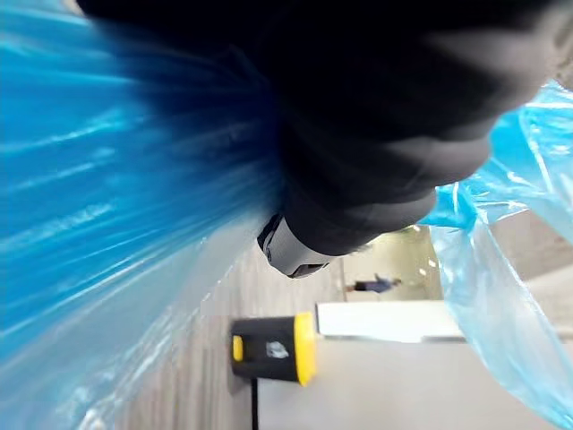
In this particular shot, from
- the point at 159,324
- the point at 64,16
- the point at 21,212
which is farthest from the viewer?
the point at 159,324

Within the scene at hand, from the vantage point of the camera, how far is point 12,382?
16.5cm

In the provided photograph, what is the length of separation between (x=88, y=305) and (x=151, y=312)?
0.162ft

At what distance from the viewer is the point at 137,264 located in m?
0.104

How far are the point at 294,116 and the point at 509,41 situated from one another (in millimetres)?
57

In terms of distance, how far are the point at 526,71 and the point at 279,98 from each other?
2.55 inches

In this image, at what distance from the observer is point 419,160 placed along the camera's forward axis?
0.291ft

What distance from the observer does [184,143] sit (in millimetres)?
86

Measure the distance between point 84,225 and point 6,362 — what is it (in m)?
0.128

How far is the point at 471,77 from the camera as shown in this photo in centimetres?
6.9

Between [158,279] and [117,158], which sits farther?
[158,279]

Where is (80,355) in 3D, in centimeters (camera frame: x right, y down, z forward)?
(-9.2, 5.7, 11.7)

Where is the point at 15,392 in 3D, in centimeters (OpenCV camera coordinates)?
(-17.5, 10.7, 16.8)

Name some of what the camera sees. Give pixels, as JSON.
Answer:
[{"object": "crinkled blue plastic bag", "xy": [108, 223]}]

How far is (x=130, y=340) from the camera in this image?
0.432 feet

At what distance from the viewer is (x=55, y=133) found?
0.232 feet

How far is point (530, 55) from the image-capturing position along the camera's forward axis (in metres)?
0.067
